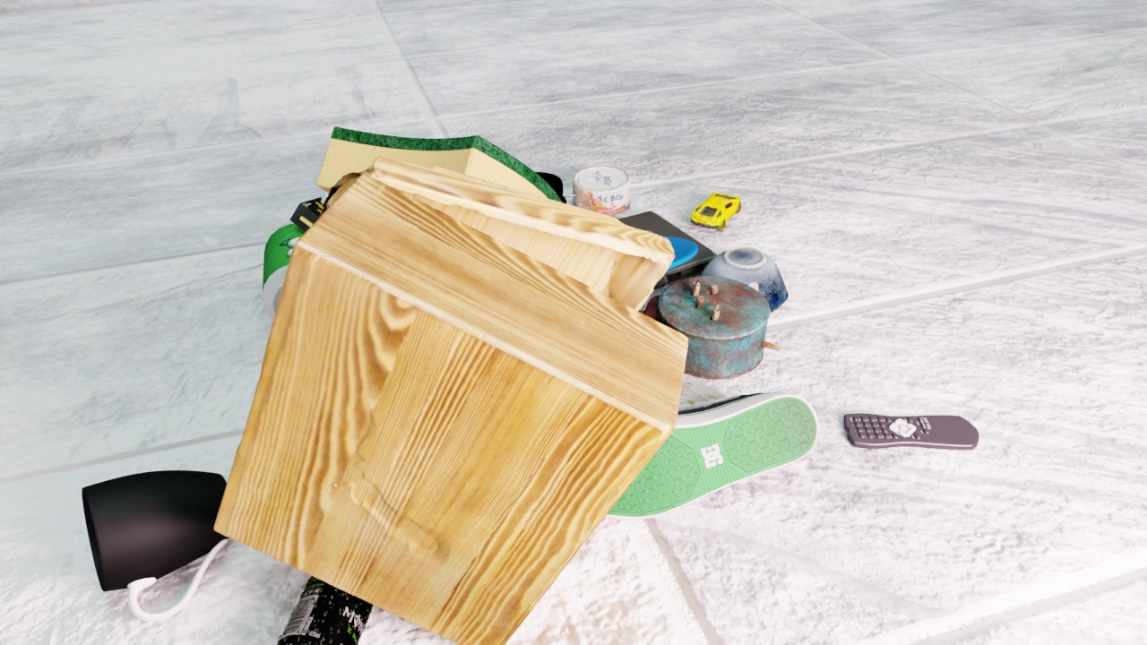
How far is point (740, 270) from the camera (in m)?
0.963
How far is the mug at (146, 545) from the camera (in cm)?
65.9
